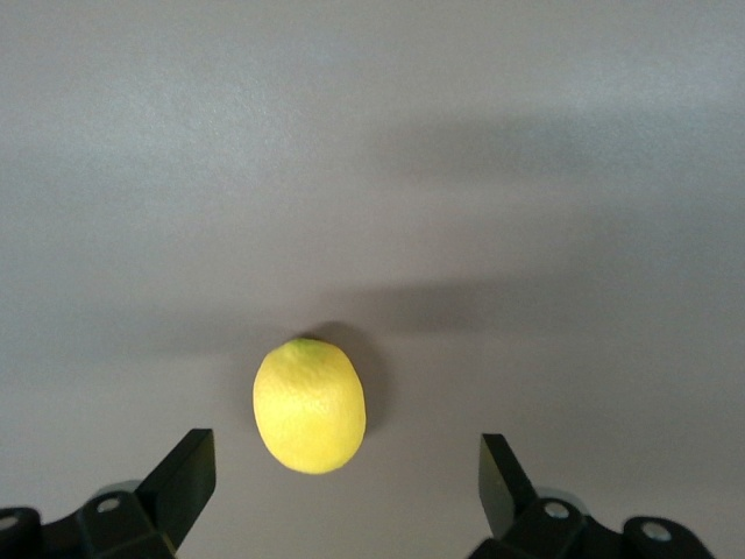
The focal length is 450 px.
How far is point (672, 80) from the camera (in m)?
0.243
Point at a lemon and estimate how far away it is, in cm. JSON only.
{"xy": [309, 405], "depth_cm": 23.5}
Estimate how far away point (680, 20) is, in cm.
23.4
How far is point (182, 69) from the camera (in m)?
0.240
